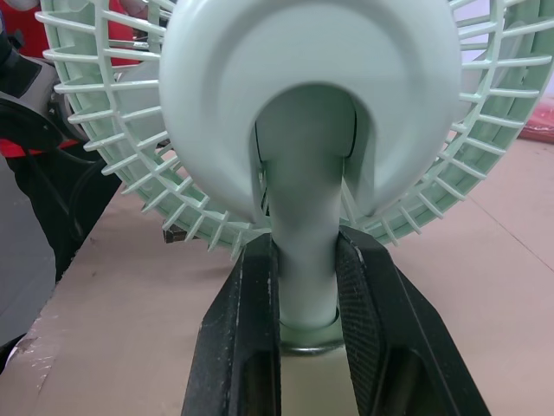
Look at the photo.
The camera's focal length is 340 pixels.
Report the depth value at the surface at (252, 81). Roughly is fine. About 2 in.
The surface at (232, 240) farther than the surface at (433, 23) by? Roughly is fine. About 2 in.
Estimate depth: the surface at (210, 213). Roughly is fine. About 4 in.
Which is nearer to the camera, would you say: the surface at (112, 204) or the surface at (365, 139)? The surface at (365, 139).
